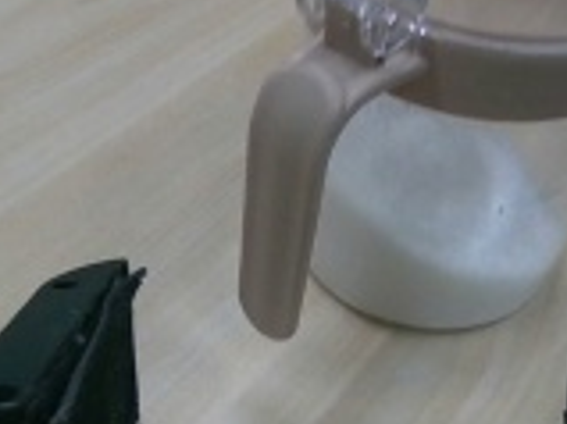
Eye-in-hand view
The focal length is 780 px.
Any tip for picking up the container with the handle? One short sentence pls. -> Grip it firmly by the handle and keep it upright so the contents don't spill.
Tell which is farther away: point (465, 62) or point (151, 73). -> point (151, 73)
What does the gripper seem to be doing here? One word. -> Reaching
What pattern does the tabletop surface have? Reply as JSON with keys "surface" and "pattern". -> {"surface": "tabletop", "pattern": "light wood grain"}
